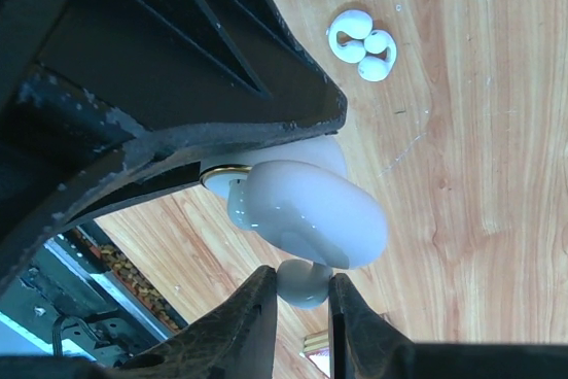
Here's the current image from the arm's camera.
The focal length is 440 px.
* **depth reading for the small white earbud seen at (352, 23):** 9 in
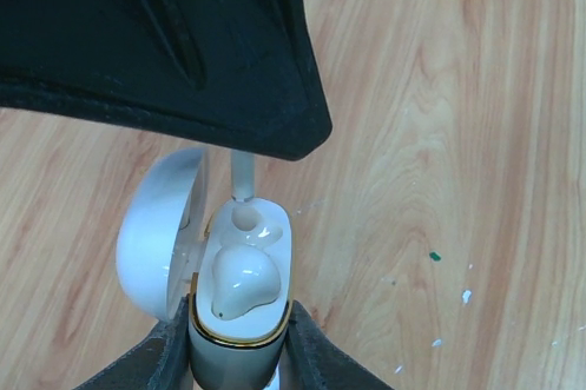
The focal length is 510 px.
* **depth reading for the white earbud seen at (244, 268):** 4 in
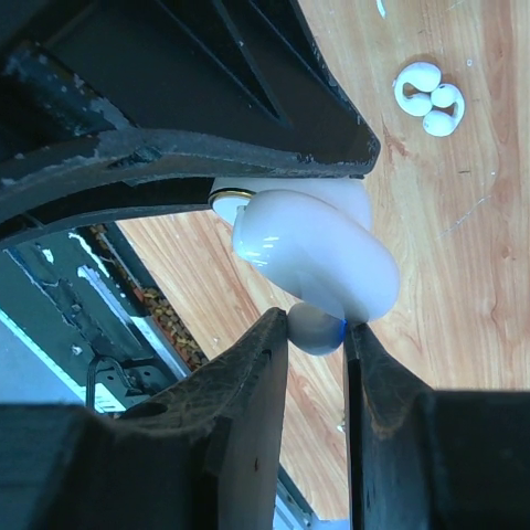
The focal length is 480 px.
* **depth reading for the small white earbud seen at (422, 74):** 10 in
